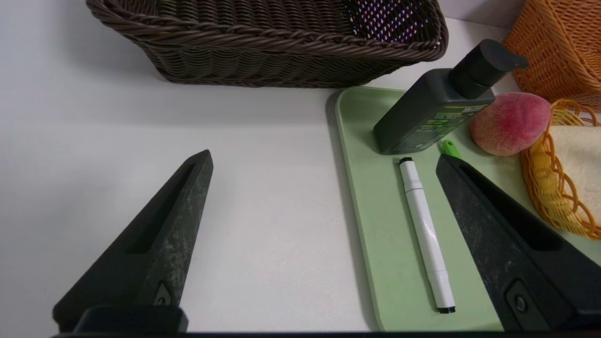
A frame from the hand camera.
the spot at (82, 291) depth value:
0.064 m
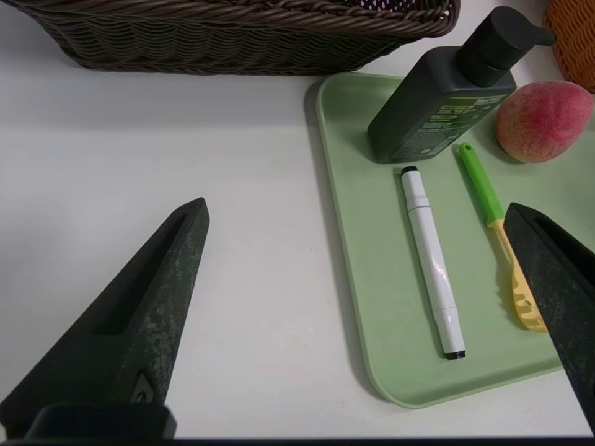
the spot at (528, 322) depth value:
0.307 m
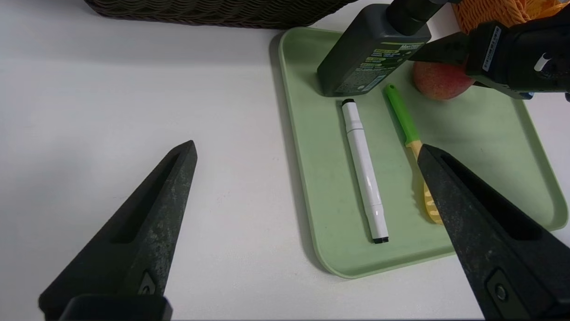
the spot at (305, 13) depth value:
0.307 m
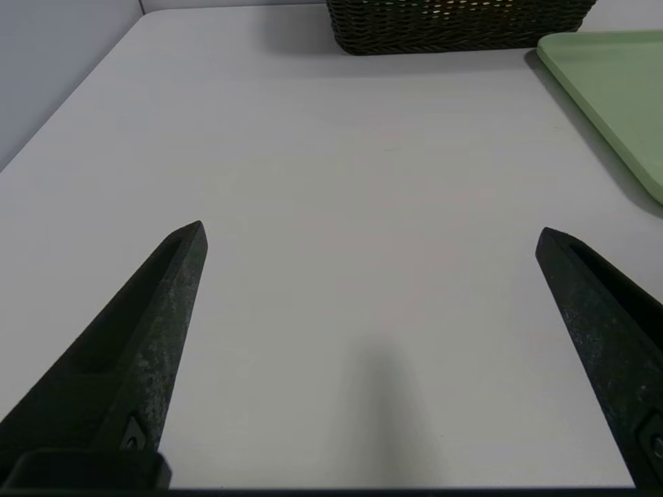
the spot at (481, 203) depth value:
0.275 m
